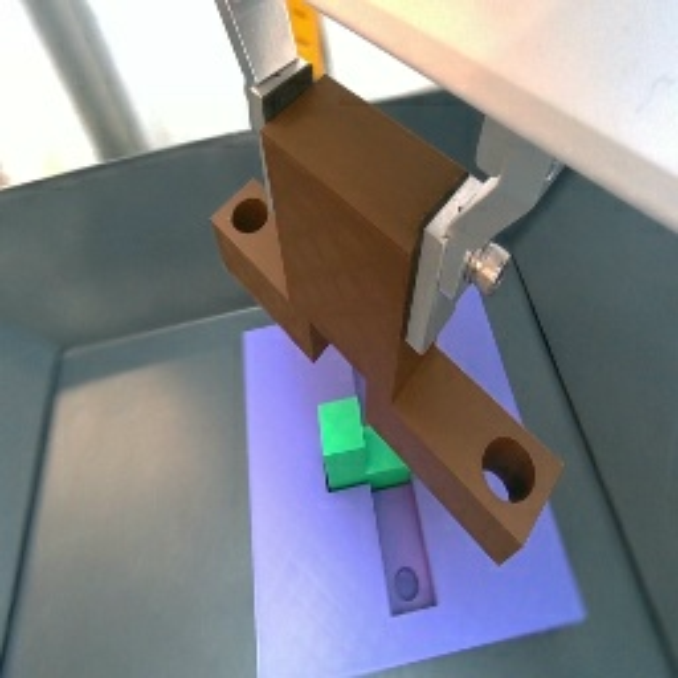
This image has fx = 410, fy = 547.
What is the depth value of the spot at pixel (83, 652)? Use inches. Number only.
13.7

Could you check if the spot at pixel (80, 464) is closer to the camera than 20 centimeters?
Nope

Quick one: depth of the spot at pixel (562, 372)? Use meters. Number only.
0.405

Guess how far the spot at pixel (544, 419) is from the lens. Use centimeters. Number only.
39.7

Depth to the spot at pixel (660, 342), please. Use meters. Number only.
0.340

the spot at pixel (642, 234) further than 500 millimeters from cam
Nope

